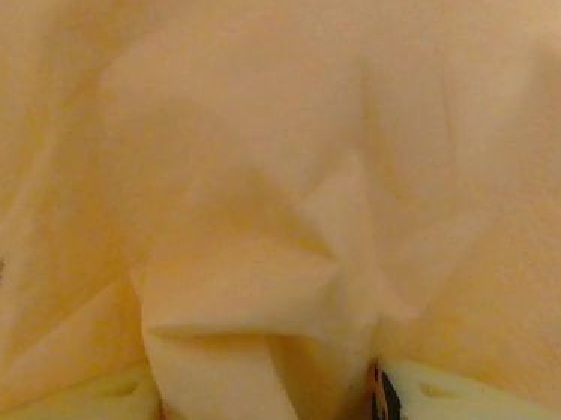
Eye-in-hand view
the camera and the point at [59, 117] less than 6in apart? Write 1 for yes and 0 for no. 1
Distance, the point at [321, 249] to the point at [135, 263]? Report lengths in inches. 1.0in
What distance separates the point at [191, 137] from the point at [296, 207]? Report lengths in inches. 0.6in
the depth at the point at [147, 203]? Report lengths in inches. 3.0in
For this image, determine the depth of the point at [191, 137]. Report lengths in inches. 2.9in
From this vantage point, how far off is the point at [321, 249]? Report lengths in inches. 3.0in
